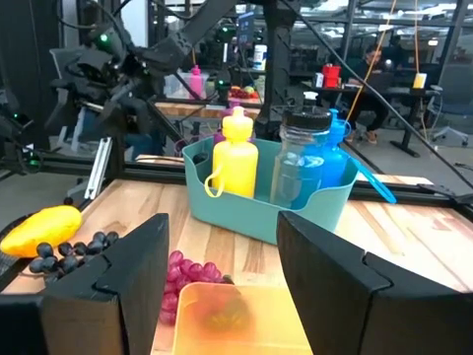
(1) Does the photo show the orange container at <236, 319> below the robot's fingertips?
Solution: Yes.
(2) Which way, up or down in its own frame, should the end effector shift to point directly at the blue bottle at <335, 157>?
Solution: Down.
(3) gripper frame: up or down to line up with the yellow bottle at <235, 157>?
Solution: Down.
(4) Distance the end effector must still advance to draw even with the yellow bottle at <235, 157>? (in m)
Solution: 0.377 m.
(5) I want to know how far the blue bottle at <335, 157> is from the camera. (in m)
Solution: 0.503 m.
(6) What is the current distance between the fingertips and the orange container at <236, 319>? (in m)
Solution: 0.246 m.
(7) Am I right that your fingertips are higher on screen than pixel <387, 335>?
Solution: Yes.
